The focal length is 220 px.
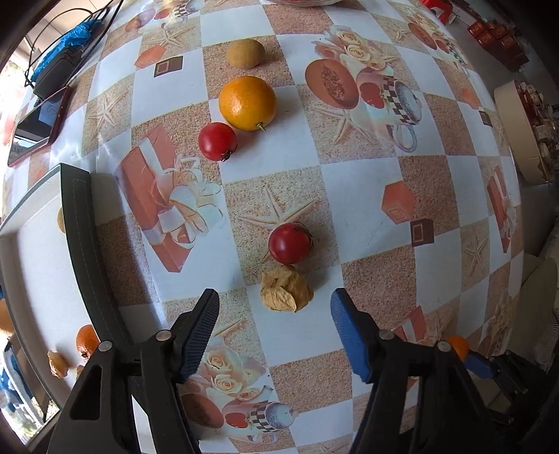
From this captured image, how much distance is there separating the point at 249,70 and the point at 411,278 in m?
0.193

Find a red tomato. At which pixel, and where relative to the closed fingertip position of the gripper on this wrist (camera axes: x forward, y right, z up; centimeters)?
(289, 243), offset (-2.0, 0.8, 3.2)

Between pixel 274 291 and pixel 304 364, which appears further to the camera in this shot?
pixel 304 364

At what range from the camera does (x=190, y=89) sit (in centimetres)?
11.7

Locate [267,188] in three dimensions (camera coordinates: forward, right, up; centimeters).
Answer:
(12.6, -0.4, 3.0)

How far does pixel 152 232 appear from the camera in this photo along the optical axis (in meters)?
0.123

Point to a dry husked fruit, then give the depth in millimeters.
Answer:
(285, 288), 107 millimeters

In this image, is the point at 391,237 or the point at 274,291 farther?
the point at 391,237

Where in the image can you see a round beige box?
[524,133]

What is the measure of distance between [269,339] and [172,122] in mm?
161

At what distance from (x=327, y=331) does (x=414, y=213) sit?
105 mm

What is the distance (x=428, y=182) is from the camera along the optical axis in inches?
5.14

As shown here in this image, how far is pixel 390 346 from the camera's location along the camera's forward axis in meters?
0.064

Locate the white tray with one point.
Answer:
[75,224]

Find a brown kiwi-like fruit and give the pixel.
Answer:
(245, 53)

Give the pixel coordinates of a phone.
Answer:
(37, 127)

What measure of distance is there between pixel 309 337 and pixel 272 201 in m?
0.093

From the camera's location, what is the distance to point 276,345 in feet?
0.434

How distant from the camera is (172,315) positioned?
0.416 feet

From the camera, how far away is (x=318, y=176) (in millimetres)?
127

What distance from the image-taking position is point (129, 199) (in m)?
0.120

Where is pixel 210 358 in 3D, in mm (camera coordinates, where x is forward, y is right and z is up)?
(130, -45, -84)
